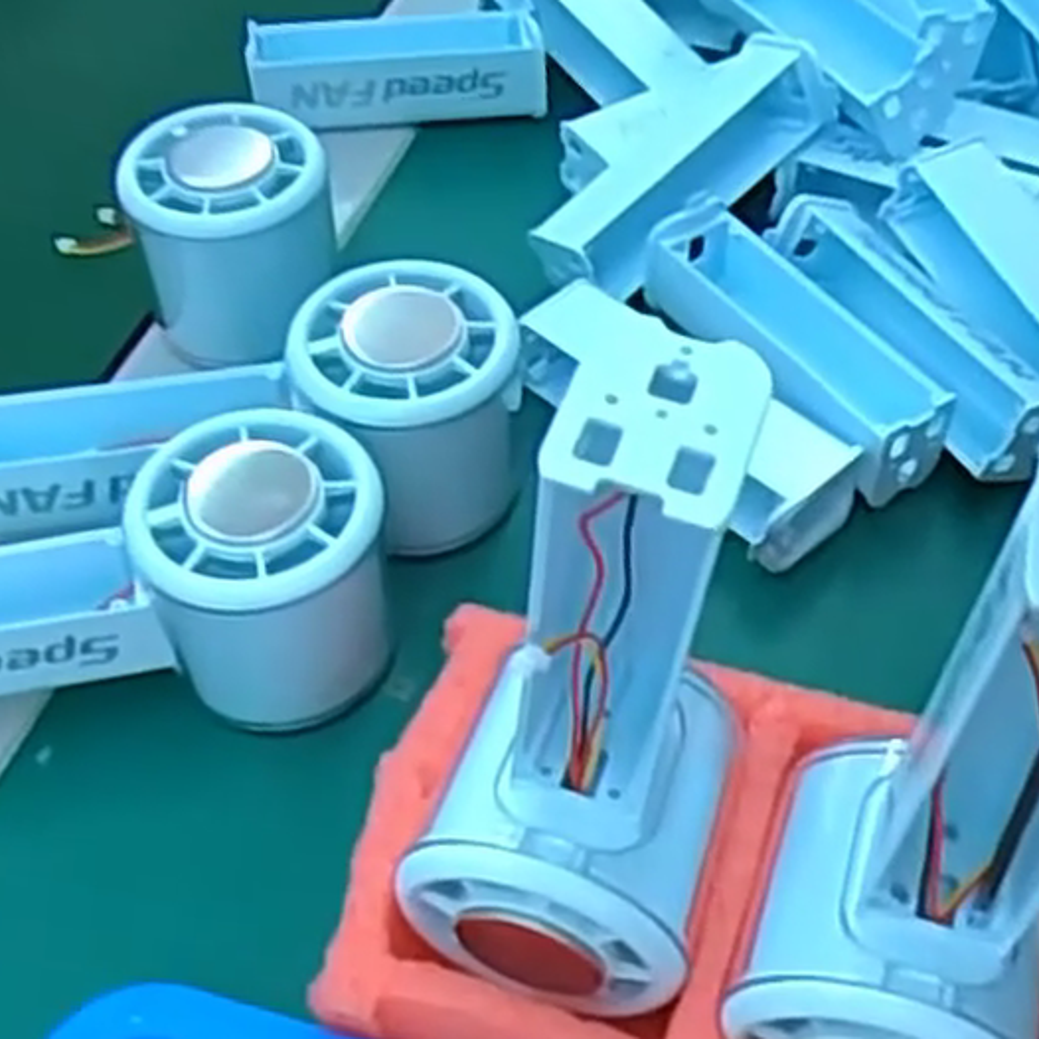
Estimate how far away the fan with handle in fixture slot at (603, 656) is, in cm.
24.5
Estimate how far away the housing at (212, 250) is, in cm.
41.6
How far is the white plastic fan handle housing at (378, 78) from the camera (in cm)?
49.9
